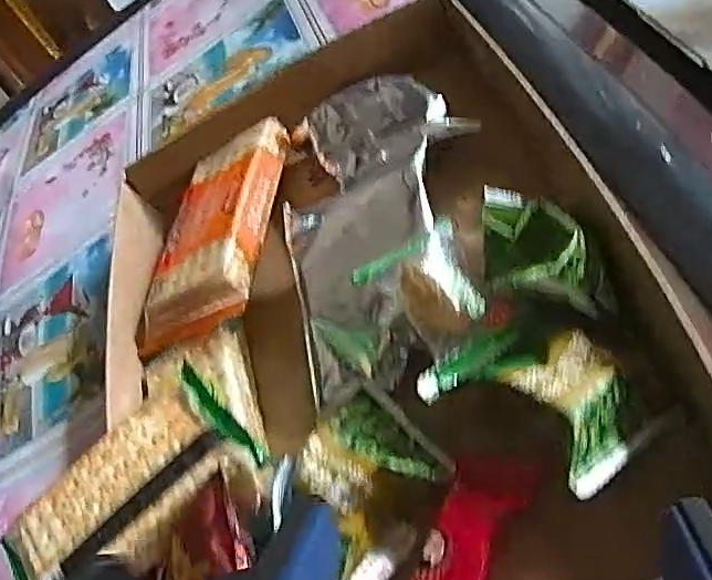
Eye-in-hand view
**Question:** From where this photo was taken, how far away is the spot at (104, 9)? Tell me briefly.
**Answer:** Looks like 111.1cm.

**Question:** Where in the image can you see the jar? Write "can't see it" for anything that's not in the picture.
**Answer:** can't see it

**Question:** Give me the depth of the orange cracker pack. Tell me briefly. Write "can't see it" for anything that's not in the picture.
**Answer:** 30.0cm or so.

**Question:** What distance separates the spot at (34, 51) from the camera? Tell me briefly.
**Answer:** Depth: 147.9cm.

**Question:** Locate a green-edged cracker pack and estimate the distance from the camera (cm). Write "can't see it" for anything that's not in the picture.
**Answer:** (121, 486), 22.6cm

